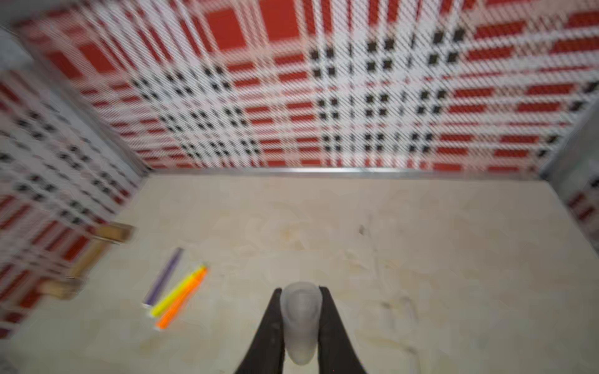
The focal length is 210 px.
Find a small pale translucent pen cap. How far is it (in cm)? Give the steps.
Location: (299, 323)
Opposite edges: (283, 323), (318, 323)
Size in pixels = 318 - 283 = 35 px
Physical size ≈ 1.2 cm
Depth = focal length * physical size / size in pixels = 210 * 1.2 / 35 = 7.2 cm
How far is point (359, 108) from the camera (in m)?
0.489
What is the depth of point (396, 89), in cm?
44.2
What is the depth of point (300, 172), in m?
0.619
